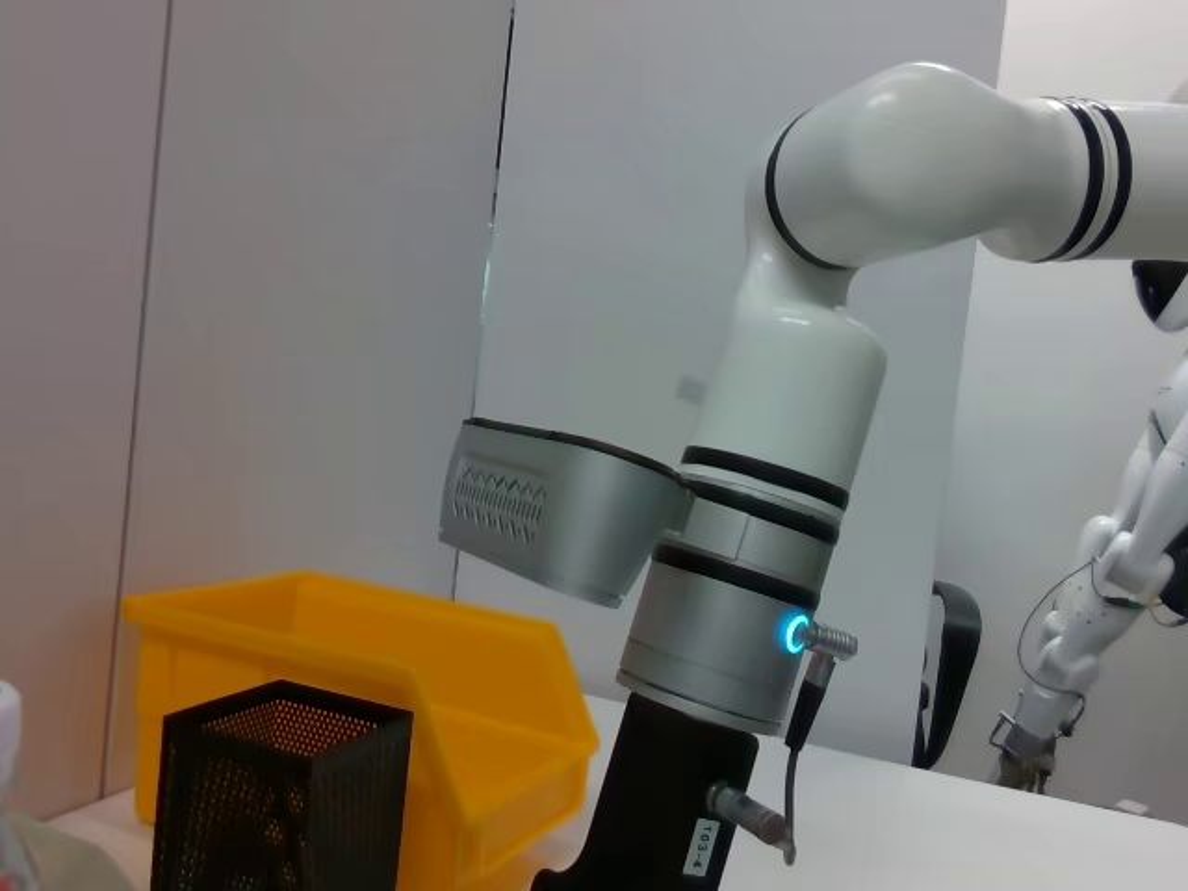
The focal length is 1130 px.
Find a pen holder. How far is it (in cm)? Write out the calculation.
Position in the image: (279, 789)
Endpoints: (158, 786), (405, 786)
Size in the image = 405 - 158 = 247 px
Real size: about 9.6 cm
Distance = focal length * real size / size in the image = 1130 * 9.6 / 247 = 43.9 cm
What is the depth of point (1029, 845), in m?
0.707
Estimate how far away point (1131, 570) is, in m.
1.821
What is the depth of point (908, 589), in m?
0.892
